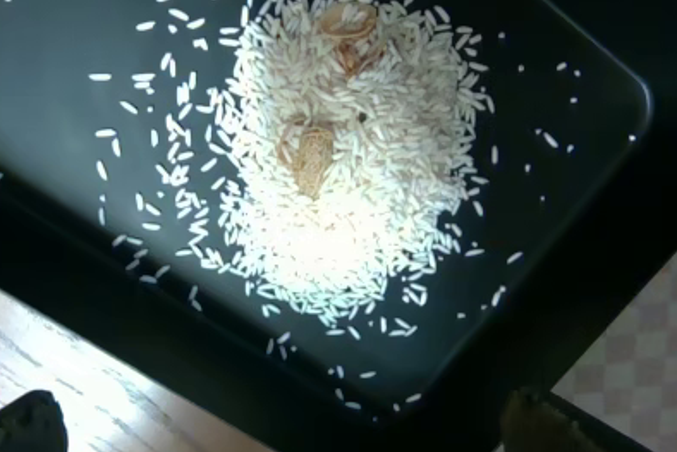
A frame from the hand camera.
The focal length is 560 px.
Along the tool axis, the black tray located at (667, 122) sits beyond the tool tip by 4.8 in.
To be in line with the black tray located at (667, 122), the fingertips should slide 5.5 in right.
